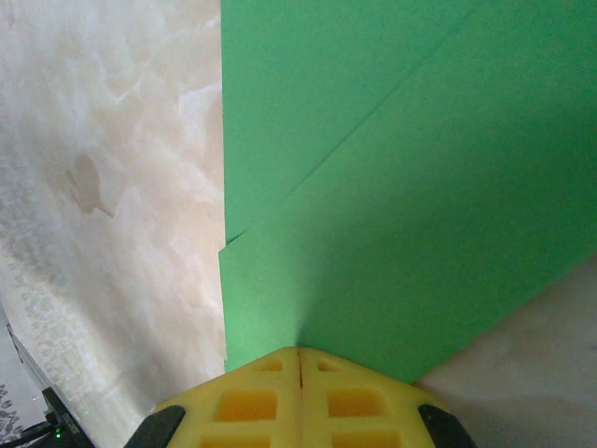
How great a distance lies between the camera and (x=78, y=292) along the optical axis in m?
0.23

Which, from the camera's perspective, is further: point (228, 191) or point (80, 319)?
point (80, 319)

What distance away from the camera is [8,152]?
0.772 ft

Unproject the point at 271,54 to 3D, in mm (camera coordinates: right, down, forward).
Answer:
(-5, -33, 69)

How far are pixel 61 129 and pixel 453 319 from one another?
0.17 m

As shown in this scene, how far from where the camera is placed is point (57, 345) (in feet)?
1.12

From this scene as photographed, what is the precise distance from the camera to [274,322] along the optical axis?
0.10 meters

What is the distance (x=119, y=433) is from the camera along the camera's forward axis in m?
0.28

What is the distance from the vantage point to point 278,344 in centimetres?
9.6

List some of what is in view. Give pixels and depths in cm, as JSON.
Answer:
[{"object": "overlapping green layers", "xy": [402, 188], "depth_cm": 6.1}]

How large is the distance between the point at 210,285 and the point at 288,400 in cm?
5.5

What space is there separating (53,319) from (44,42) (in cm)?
25.4

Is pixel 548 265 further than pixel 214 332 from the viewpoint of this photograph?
No

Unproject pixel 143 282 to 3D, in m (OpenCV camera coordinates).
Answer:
(-0.063, 0.022, 0.149)

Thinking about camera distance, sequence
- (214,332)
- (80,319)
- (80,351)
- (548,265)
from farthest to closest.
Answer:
(80,351), (80,319), (214,332), (548,265)

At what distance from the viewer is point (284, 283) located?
0.288 feet

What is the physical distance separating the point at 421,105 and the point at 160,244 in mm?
101

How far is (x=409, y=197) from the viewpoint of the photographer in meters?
0.06
